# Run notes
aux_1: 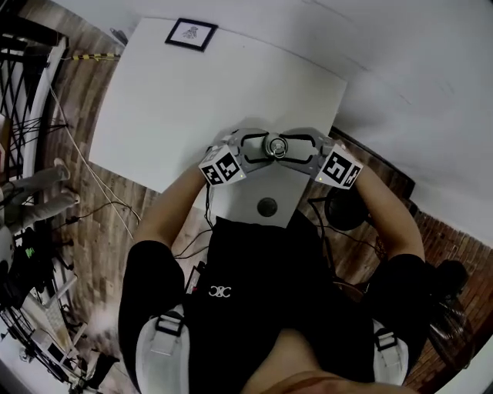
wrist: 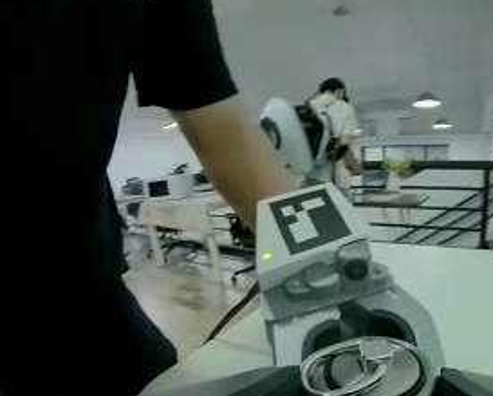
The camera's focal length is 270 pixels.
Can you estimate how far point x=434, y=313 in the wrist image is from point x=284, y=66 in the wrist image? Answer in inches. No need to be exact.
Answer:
185in
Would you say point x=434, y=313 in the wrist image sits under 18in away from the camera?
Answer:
yes
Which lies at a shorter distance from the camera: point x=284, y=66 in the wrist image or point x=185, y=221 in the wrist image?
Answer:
point x=185, y=221 in the wrist image
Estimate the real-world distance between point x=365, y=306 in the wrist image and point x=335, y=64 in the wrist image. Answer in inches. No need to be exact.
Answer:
186in
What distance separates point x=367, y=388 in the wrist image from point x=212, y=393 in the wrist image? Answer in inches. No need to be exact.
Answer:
2in
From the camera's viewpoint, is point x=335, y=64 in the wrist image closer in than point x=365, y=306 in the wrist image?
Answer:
no
